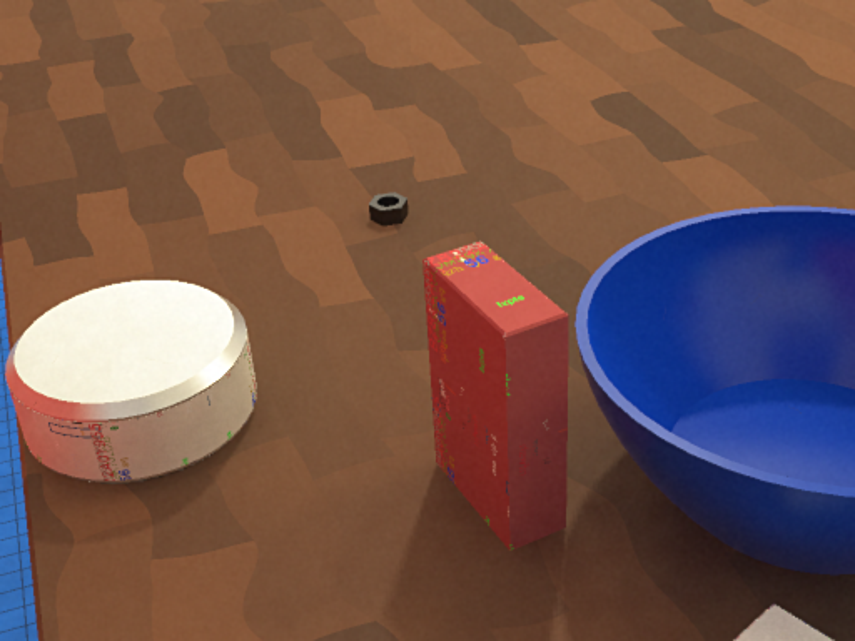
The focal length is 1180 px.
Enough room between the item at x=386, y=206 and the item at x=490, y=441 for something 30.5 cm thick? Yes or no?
No.
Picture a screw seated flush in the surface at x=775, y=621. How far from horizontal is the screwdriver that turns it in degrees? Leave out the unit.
90
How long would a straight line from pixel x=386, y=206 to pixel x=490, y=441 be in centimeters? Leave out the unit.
22.5
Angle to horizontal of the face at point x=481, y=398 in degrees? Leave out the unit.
90
